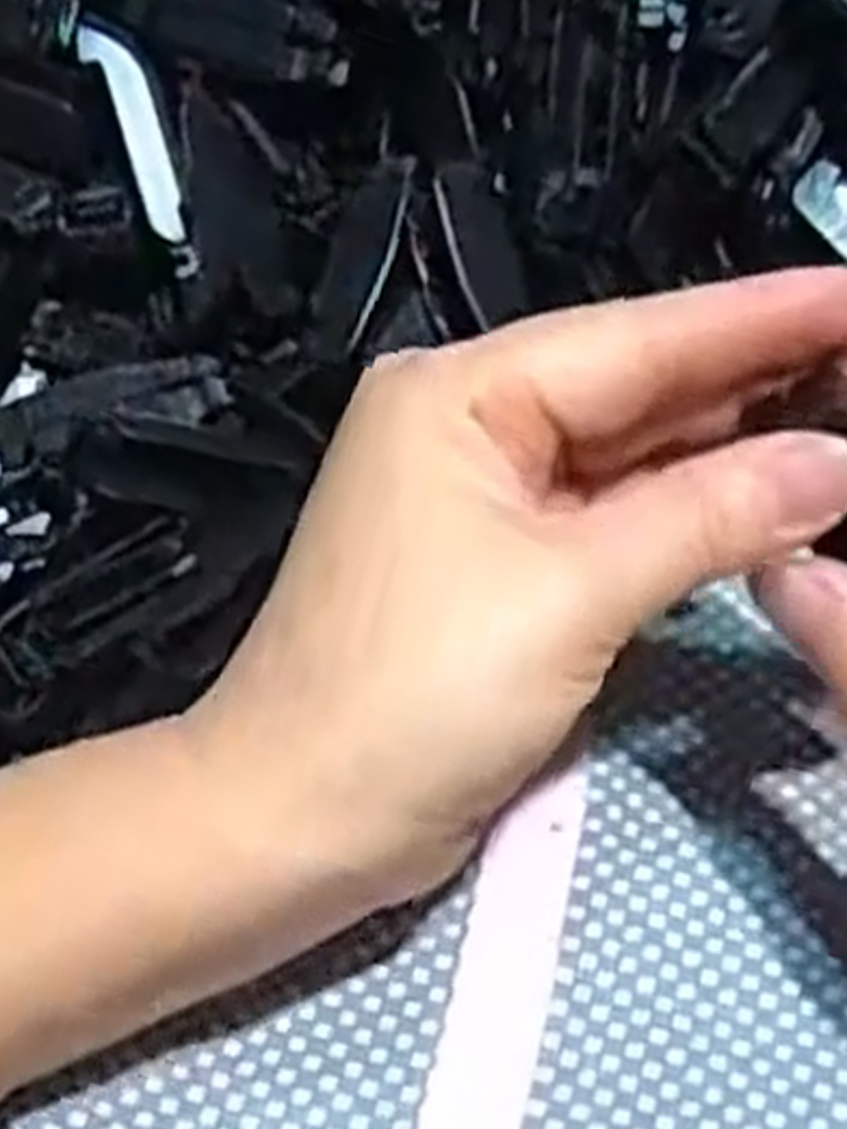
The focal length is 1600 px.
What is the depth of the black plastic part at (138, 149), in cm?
33.1
